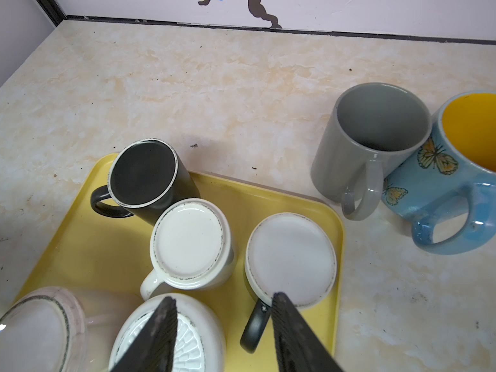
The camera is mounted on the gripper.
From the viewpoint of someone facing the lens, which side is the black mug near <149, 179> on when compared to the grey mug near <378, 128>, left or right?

right

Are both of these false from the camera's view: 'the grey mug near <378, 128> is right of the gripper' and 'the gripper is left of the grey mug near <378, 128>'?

no

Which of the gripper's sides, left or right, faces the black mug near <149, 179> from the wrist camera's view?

left

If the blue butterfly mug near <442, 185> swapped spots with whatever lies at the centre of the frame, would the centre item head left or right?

right

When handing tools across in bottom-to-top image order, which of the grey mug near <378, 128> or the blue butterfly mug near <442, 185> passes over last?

the grey mug

